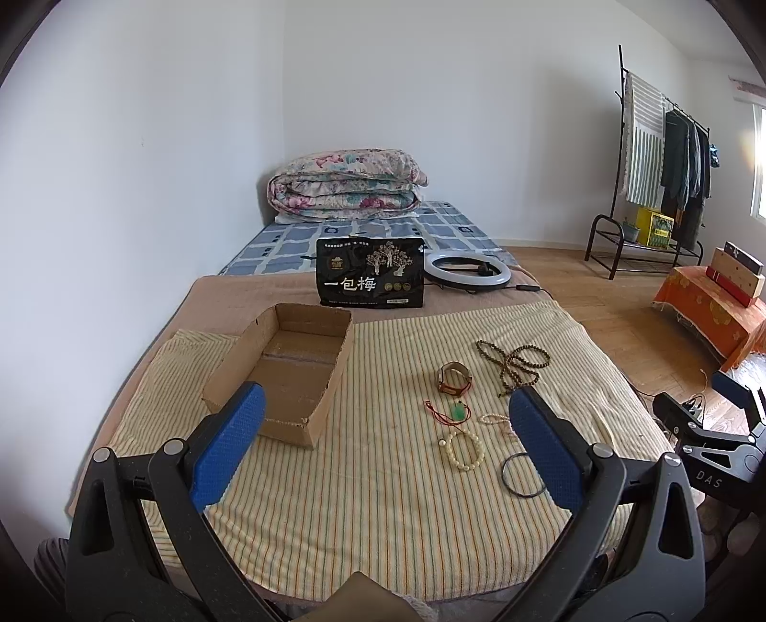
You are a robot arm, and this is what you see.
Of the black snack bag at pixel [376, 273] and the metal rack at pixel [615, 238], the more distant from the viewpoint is the metal rack.
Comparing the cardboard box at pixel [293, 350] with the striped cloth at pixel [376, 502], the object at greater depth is the cardboard box.
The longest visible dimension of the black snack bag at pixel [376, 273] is 23.2cm.
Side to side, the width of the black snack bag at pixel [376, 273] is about 15.1cm.
